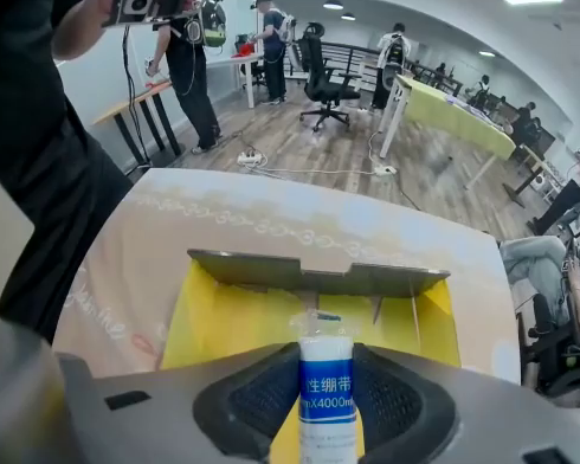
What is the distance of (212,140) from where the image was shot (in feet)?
5.97

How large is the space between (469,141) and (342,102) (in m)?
2.29

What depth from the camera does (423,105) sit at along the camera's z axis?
112.5 centimetres

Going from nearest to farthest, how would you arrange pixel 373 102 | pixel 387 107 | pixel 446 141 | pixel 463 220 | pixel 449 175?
pixel 463 220 < pixel 449 175 < pixel 387 107 < pixel 446 141 < pixel 373 102

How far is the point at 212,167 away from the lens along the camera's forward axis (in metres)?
1.63

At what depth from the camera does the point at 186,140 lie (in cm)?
206.0

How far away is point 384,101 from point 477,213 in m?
2.53

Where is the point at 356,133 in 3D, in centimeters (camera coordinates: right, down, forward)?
(77.8, -125.7, 201.2)

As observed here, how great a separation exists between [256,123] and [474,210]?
2710 mm

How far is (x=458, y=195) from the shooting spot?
54.15 inches

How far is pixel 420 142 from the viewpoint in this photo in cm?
202.6

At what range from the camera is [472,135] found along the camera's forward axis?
40.57 inches

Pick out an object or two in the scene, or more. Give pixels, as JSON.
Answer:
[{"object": "blue label", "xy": [327, 391]}, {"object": "box", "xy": [224, 310]}]

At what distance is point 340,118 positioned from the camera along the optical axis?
2.04m

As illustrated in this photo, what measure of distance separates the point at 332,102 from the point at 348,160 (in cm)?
112.8

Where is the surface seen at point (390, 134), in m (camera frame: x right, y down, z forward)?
(0.925, -0.994, 1.490)

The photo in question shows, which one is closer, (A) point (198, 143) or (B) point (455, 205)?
(B) point (455, 205)

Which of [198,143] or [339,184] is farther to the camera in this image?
[198,143]
